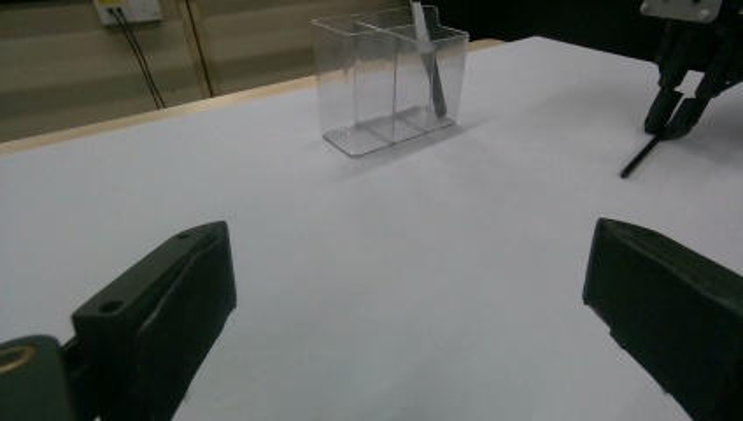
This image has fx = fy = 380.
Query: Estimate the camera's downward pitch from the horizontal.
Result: 37°.
